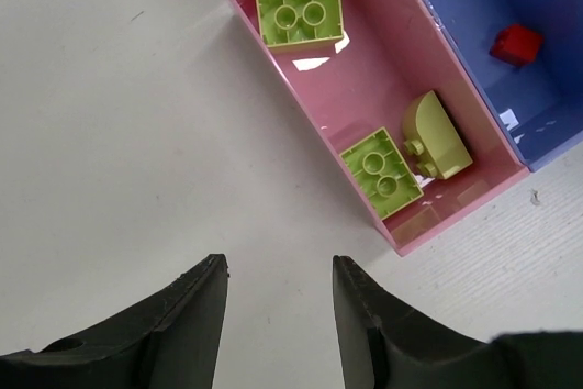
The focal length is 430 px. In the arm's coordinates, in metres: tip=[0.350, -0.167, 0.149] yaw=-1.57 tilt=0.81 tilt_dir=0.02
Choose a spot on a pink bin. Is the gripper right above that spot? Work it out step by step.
Pink bin: pixel (354, 87)
Where the gripper would land: (289, 224)
Offset right in the picture ≈ 0.041 m
Offset up in the picture ≈ 0.086 m
Picture right, in the arm's axes = (cos(yaw), sin(yaw)) = (cos(-1.57), sin(-1.57)) = (0.001, -1.000)
Picture up, in the arm's axes = (-sin(yaw), cos(yaw)) = (1.000, 0.001)
Move = offset right × picture right + offset up × picture up = 0.041 × (0.001, -1.000) + 0.086 × (1.000, 0.001) = (0.086, -0.041) m
New position = tip + move = (0.350, -0.167) + (0.086, -0.041) = (0.436, -0.208) m
Distance to move = √(0.086² + (-0.041)²) = 0.095 m
Lined up (within 0.02 m)? 0.095 ≥ 0.02, so no
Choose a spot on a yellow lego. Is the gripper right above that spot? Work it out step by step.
Yellow lego: pixel (433, 139)
Where the gripper would land: (289, 224)
Offset right in the picture ≈ 0.082 m
Offset up in the picture ≈ 0.051 m
Picture right, in the arm's axes = (cos(yaw), sin(yaw)) = (cos(-1.57), sin(-1.57)) = (0.001, -1.000)
Picture up, in the arm's axes = (-sin(yaw), cos(yaw)) = (1.000, 0.001)
Move = offset right × picture right + offset up × picture up = 0.082 × (0.001, -1.000) + 0.051 × (1.000, 0.001) = (0.051, -0.082) m
New position = tip + move = (0.350, -0.167) + (0.051, -0.082) = (0.401, -0.249) m
Distance to move = √(0.051² + (-0.082)²) = 0.097 m
Lined up (within 0.02 m)? 0.097 ≥ 0.02, so no
